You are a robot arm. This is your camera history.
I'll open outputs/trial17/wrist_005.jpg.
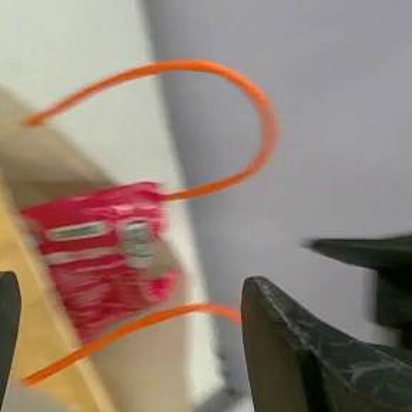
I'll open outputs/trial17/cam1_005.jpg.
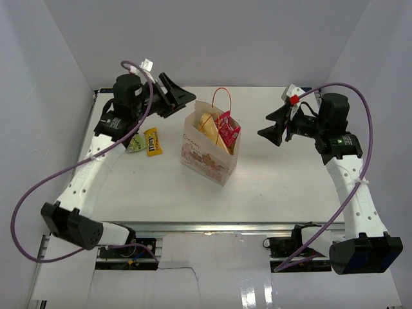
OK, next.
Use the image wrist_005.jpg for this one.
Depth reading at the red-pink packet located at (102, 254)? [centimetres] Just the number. 31.1
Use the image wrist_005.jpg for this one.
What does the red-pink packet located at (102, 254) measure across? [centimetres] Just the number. 7.3
